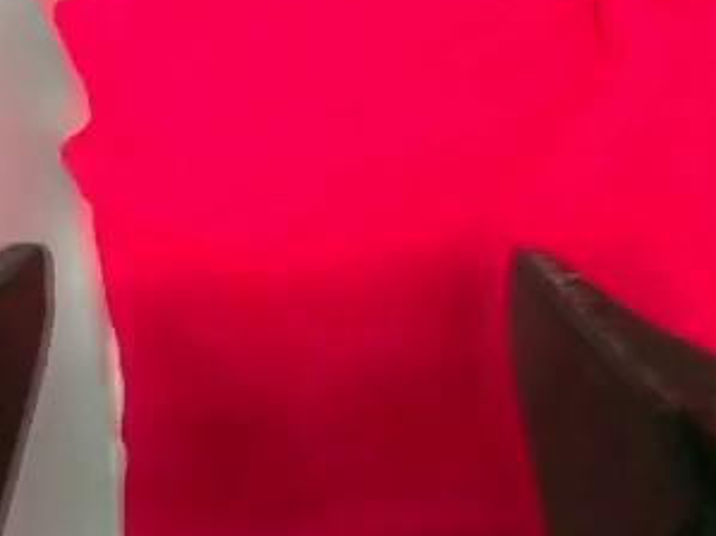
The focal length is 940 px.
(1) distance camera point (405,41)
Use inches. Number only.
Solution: 8.9
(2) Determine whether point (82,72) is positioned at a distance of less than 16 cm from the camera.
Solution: no
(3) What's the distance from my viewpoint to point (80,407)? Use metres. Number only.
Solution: 0.259
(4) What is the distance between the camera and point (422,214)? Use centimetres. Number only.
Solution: 22.8
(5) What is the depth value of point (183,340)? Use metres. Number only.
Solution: 0.238
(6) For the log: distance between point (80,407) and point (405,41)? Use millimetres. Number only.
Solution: 132
